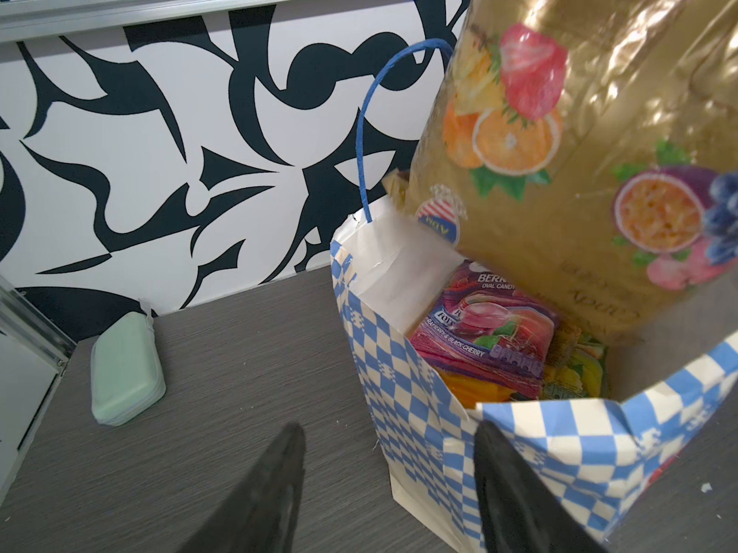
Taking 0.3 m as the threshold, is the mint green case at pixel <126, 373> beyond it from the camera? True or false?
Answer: True.
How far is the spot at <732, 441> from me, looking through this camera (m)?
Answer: 0.317 m.
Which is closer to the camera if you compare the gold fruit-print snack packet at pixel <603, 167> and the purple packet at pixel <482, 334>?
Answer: The gold fruit-print snack packet.
